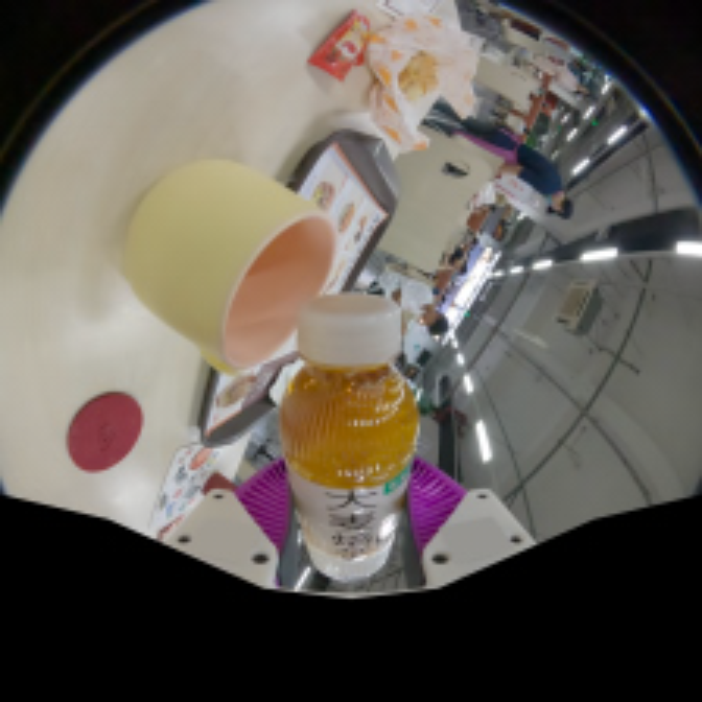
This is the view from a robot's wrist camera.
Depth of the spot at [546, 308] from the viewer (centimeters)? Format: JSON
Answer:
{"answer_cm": 474.9}
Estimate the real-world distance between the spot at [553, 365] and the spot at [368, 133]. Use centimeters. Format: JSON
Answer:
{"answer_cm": 513.0}
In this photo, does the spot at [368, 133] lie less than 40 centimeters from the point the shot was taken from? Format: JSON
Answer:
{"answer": true}
